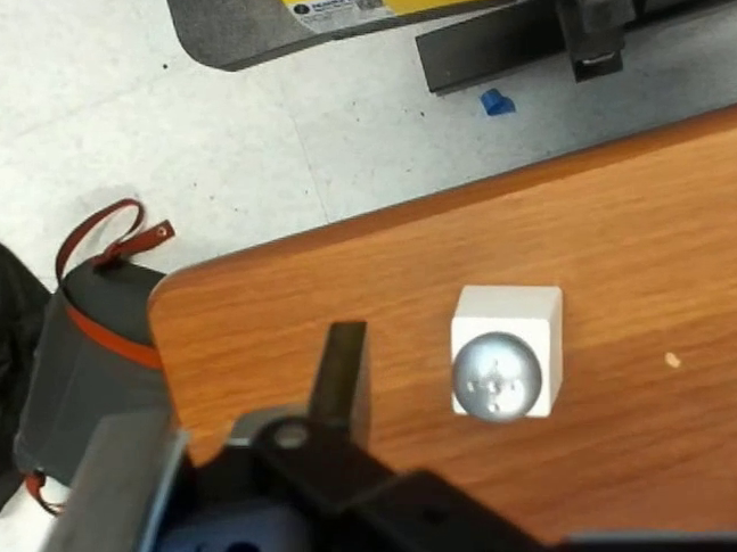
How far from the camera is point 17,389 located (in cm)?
120.1

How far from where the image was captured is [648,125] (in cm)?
94.4

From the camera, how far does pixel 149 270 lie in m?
1.11

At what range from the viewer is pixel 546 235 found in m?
0.29

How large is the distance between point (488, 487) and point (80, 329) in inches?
34.97

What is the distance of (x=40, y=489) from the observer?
3.970 ft

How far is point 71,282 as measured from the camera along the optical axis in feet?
3.65

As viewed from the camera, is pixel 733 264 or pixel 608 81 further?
pixel 608 81

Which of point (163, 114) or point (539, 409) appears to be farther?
point (163, 114)

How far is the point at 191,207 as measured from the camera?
111.5cm

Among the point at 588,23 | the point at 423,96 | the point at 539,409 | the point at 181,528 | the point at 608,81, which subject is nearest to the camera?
the point at 181,528

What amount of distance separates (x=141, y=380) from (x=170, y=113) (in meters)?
0.34

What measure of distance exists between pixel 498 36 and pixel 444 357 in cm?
73.1

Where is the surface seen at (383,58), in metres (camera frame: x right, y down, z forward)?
(0.019, -0.266, 1.019)

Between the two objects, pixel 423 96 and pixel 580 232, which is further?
pixel 423 96

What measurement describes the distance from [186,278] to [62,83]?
918 millimetres

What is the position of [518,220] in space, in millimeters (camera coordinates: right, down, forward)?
(53, -19, 287)

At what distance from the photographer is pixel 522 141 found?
3.240 feet

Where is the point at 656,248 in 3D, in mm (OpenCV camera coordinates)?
(98, -9, 277)

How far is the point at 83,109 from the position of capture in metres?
1.14

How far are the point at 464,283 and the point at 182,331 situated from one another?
113 mm

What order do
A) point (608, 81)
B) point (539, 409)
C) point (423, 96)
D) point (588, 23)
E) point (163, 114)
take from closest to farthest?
point (539, 409)
point (588, 23)
point (608, 81)
point (423, 96)
point (163, 114)

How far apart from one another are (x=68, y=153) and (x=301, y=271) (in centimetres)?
93.6
